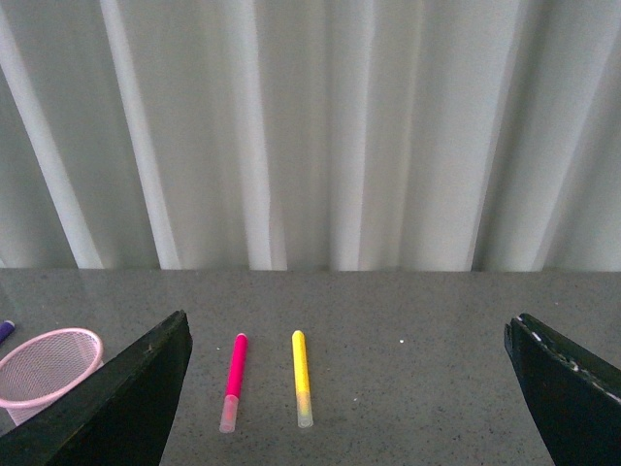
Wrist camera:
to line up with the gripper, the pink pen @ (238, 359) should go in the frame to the right.
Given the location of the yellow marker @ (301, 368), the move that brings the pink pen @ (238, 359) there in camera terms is 3.0 in right, 0.3 in down and 0.5 in back.
